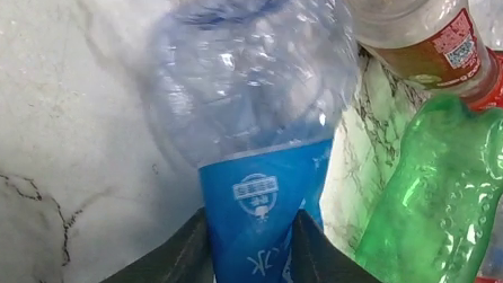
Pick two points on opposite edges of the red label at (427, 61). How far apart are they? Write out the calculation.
Real size ≈ 3.7 cm
Opposite edges: (397, 75), (476, 39)
Apparent size = √((476 − 397)² + (75 − 39)²) = 87 px
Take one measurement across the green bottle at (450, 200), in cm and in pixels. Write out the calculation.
Real size ≈ 5.4 cm
Opposite edges: (393, 176), (492, 218)
Apparent size = √((492 − 393)² + (218 − 176)²) = 108 px
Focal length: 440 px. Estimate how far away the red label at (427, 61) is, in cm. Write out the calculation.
Depth = focal length × real size / apparent size = 440 × 3.7 / 87 = 18.7 cm
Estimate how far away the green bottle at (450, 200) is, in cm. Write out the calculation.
Depth = focal length × real size / apparent size = 440 × 5.4 / 108 = 22.0 cm
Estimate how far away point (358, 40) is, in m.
0.19
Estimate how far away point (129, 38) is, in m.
0.14
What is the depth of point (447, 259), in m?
0.22
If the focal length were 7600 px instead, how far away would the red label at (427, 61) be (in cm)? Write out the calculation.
Depth = focal length × real size / apparent size = 7600 × 3.7 / 87 = 323.2 cm
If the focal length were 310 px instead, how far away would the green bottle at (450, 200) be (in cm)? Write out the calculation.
Depth = focal length × real size / apparent size = 310 × 5.4 / 108 = 15.5 cm
